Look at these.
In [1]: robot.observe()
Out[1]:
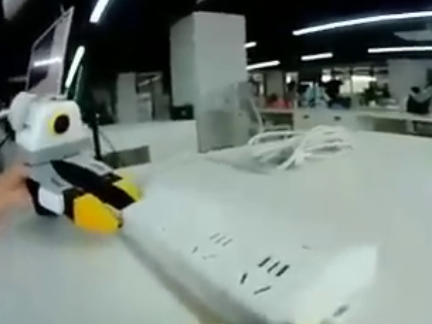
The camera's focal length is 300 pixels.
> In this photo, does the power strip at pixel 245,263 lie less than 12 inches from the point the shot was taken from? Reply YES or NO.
YES.
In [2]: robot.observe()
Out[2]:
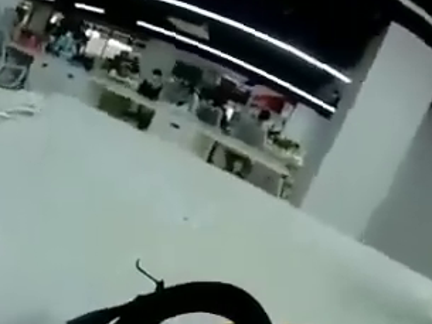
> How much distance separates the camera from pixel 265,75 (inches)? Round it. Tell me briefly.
Roughly 203 inches.
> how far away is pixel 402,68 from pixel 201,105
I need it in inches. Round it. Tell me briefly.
Approximately 108 inches.
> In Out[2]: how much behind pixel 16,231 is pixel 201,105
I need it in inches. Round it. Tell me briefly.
Pixel 201,105 sits 159 inches further back.
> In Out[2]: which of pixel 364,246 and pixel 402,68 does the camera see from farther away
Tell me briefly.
Pixel 402,68, it's more distant.
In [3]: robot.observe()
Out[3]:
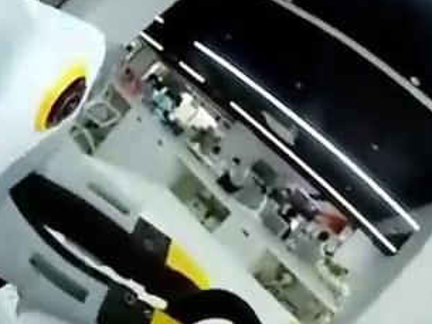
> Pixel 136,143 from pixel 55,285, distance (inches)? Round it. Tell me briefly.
Around 114 inches.
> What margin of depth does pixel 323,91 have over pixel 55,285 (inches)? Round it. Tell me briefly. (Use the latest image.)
150 inches farther.
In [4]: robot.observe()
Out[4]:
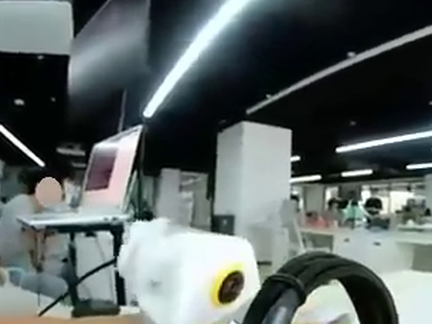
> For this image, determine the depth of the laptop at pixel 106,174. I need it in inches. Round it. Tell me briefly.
It's roughly 34 inches from the lens.
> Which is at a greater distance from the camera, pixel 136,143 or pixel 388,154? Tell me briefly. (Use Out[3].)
Pixel 388,154, by depth.
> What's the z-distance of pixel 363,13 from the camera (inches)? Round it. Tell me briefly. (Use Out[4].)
That's 92 inches.
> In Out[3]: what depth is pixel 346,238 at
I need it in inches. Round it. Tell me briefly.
Looks like 196 inches.
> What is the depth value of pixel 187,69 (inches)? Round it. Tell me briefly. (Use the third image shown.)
That's 224 inches.
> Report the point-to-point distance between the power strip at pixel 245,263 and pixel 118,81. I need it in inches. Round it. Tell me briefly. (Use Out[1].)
Looks like 226 inches.
